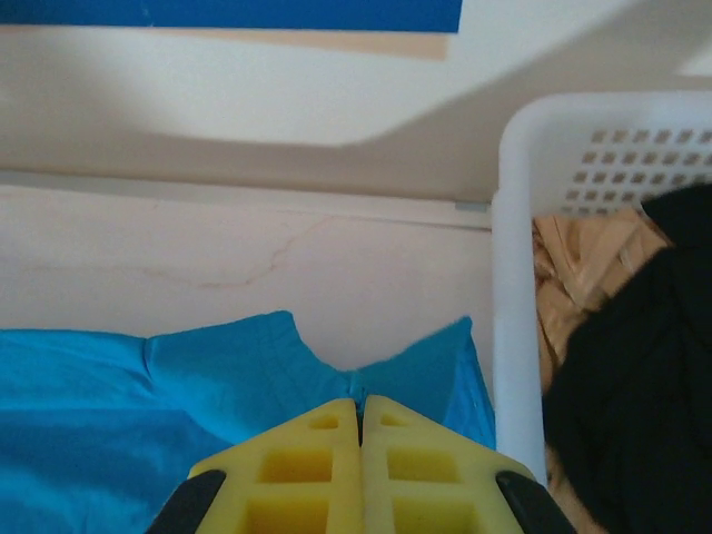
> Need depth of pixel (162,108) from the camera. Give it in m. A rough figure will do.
About 0.29 meters
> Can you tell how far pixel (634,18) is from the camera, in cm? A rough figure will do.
About 19 centimeters
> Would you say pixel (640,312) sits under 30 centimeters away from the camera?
Yes
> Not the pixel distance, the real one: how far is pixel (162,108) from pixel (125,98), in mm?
About 25 millimeters
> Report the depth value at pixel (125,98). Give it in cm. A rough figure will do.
About 29 centimeters
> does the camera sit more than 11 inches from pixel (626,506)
No
